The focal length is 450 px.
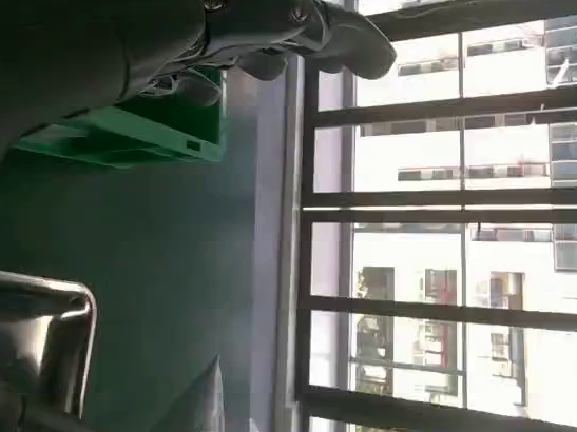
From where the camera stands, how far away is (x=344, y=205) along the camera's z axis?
283.9 cm

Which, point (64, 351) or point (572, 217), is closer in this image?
point (64, 351)

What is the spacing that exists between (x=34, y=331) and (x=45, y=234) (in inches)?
3.73

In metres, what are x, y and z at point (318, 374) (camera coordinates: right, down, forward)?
(0.162, 0.908, 2.614)

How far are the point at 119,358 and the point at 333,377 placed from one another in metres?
2.39

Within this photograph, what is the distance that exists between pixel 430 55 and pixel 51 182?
285.5 centimetres

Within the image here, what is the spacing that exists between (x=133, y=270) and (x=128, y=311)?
1.60 inches

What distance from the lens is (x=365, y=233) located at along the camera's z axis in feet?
9.32

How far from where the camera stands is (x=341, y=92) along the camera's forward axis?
296.5 cm

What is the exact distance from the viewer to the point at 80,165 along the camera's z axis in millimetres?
378

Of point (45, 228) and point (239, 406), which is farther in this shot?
point (239, 406)

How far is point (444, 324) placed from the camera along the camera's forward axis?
2.51m

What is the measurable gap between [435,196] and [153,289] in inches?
95.57

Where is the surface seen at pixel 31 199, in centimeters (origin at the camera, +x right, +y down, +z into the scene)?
(-19.3, -1.2, 32.4)

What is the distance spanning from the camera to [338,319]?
2.72m

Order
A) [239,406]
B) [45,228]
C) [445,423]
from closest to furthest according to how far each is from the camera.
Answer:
[45,228]
[239,406]
[445,423]

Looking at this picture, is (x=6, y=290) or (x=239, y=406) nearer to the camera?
(x=6, y=290)

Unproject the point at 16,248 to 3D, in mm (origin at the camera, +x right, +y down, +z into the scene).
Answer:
(-195, 23, 308)

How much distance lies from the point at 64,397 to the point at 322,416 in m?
2.42

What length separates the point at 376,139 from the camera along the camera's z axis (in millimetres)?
2931

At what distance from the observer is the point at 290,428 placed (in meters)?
2.34

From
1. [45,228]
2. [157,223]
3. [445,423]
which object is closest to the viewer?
[45,228]

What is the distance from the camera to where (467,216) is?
2.61 metres
